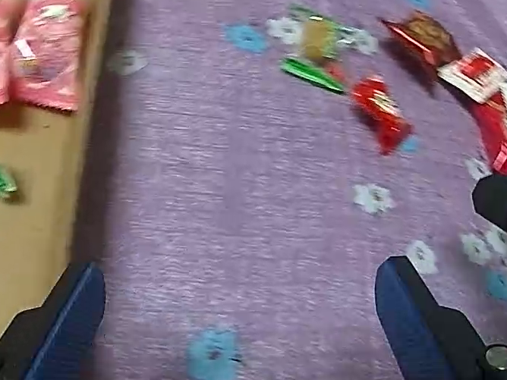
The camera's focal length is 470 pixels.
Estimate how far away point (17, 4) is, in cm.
20.1
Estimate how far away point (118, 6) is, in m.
0.245
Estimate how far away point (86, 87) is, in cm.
17.0
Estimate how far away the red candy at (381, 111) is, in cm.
25.4
